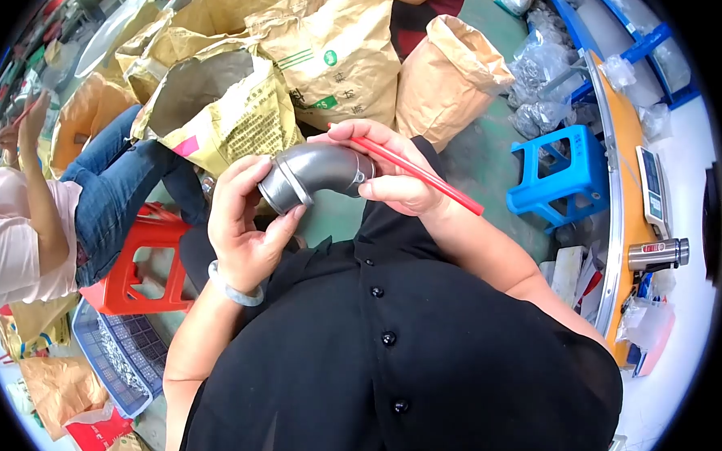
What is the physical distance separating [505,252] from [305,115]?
2.290 feet

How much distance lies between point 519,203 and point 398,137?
1.079 meters

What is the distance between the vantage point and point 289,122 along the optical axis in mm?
571

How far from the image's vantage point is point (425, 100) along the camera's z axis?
68.9 centimetres

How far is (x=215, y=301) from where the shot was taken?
21.0 centimetres

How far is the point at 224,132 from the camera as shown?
0.422m

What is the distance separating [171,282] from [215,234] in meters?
0.738

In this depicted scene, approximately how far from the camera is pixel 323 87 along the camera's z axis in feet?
1.995

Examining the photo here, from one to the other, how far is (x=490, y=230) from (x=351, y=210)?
739mm

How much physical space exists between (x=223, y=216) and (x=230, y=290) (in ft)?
0.260

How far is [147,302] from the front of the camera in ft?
2.118

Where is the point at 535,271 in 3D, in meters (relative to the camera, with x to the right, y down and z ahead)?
(0.243, 0.063, 0.277)

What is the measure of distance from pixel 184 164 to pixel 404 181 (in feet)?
1.884

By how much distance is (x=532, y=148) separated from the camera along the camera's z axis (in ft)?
2.994

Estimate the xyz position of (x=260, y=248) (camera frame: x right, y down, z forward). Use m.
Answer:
(-0.086, 0.020, 0.199)

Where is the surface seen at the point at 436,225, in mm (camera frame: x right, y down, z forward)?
(84, 0, 266)

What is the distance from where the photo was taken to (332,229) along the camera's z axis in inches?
36.80

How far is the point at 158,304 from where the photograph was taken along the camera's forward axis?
64.9 centimetres
